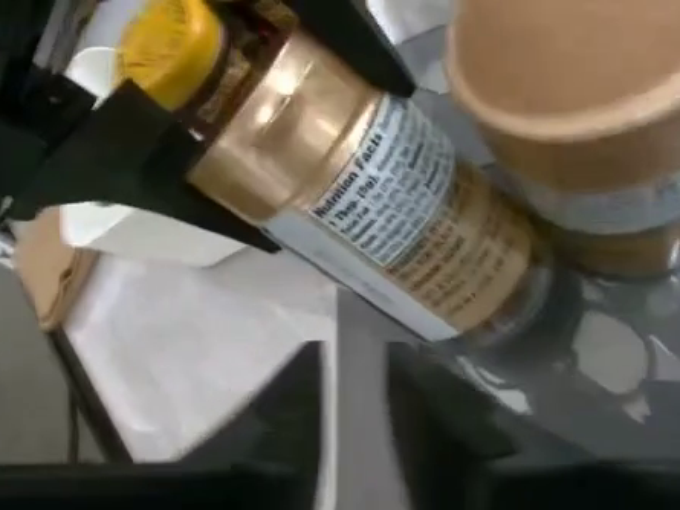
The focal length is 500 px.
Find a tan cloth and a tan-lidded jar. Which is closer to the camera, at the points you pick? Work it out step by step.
Tan cloth: pixel (54, 266), depth: about 41.0 cm
Tan-lidded jar: pixel (329, 165), depth: about 12.2 cm
Depths: 12.2 < 41.0
Closer: tan-lidded jar
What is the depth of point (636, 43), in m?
0.093
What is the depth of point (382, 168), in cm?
12.5
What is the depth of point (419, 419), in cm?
7.9
